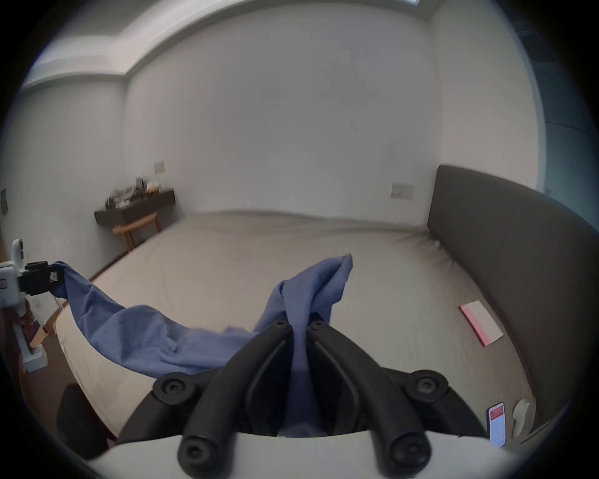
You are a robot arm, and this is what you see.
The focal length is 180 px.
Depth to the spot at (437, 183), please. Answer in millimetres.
It's about 968mm away.

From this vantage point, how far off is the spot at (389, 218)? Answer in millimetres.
1230mm from the camera.

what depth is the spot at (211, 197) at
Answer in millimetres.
1410mm.

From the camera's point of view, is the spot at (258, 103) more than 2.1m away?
no

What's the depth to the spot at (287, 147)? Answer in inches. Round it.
Around 45in.

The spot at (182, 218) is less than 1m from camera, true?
no

